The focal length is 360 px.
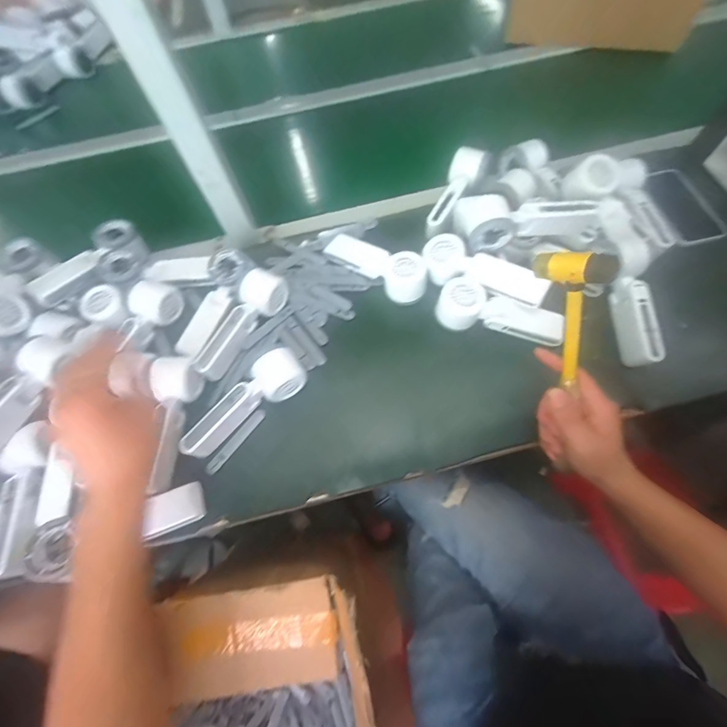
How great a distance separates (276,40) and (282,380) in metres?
1.090

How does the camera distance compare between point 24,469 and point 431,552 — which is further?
point 431,552

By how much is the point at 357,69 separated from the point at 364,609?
1.396m

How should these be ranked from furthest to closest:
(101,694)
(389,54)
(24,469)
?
(389,54) → (24,469) → (101,694)

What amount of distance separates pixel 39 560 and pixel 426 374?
474mm

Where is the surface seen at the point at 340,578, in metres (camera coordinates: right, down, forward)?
(-0.048, 0.447, 0.754)

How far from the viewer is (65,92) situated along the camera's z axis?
82.8 centimetres

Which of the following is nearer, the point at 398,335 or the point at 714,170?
the point at 398,335

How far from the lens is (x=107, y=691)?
0.255 m

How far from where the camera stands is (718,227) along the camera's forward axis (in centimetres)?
55.5

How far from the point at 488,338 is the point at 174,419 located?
42.5cm

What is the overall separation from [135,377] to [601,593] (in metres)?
0.609

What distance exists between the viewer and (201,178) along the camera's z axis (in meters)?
0.464

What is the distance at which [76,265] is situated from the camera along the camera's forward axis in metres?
0.525

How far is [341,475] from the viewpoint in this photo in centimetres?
43.1

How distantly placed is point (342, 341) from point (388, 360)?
0.228ft

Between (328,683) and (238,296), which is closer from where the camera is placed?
(238,296)

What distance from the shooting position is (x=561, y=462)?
1.351 ft

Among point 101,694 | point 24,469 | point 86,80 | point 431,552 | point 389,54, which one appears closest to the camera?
point 101,694

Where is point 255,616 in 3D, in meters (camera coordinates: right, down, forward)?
(-0.168, 0.396, 0.567)

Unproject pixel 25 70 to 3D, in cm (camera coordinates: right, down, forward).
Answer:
(-72.8, -63.2, 78.1)

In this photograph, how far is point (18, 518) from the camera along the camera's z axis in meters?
0.403

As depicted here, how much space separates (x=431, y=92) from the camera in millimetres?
854
